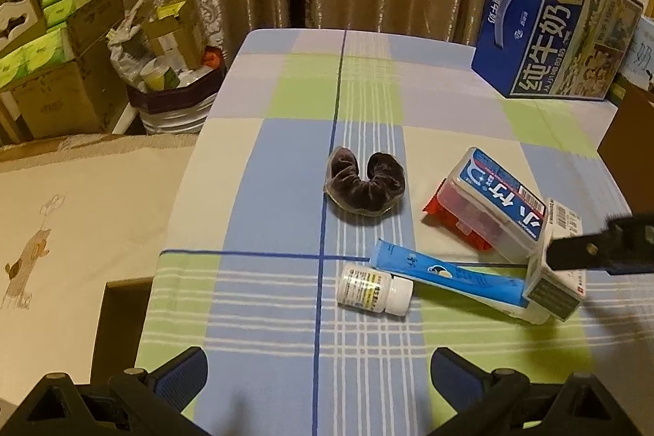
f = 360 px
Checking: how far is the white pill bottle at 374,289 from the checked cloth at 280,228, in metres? Best guess: 0.094 m.
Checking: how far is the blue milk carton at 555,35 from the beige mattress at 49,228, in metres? Best guess: 0.980 m.
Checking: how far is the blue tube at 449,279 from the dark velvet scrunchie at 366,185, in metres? Best guess: 0.090 m.
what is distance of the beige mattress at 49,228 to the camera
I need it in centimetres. I'd say 62.8 cm.
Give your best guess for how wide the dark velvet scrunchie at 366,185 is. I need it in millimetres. Somewhere near 61 mm.
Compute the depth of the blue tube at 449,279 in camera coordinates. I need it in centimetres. Close to 23.2 cm.
